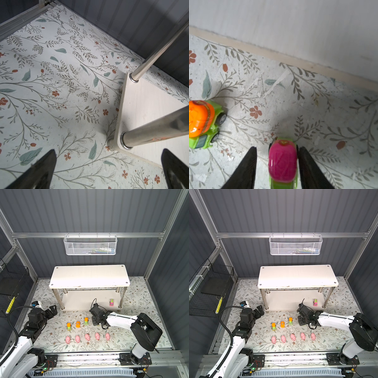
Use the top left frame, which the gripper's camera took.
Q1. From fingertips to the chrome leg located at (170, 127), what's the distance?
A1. 74 mm

